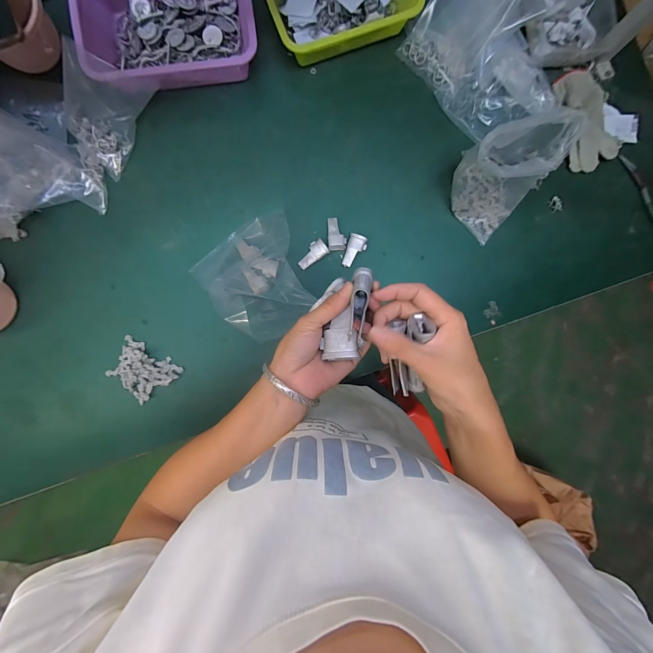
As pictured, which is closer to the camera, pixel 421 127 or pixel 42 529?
pixel 421 127

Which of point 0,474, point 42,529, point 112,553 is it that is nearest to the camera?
point 112,553

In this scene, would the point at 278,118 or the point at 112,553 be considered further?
the point at 278,118

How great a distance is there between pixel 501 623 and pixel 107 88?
798mm

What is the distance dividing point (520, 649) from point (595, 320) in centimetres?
163.8

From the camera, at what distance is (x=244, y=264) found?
592 mm

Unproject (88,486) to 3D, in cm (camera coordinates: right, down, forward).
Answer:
(-100.2, 67.3, 129.7)

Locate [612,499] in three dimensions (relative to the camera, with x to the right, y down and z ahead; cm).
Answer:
(129.7, 78.3, 139.4)

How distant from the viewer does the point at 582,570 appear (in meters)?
0.21

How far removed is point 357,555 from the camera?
7.23 inches

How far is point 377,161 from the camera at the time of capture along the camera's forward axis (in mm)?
618

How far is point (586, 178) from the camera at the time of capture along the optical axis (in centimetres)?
61.2

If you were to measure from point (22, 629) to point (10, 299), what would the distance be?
1.999 feet

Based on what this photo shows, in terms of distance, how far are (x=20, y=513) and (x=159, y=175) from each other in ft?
5.17

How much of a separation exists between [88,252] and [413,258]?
63.4 cm

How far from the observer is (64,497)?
1.29 m

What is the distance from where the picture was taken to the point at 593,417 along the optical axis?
4.675 ft

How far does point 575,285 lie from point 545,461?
115.8cm

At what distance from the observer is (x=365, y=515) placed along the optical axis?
0.20m

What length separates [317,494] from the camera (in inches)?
8.13

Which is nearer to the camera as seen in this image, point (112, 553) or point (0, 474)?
point (112, 553)

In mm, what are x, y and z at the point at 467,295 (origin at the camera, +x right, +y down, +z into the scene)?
(281, -61, 612)

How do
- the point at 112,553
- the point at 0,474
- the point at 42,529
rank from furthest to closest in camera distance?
1. the point at 42,529
2. the point at 0,474
3. the point at 112,553
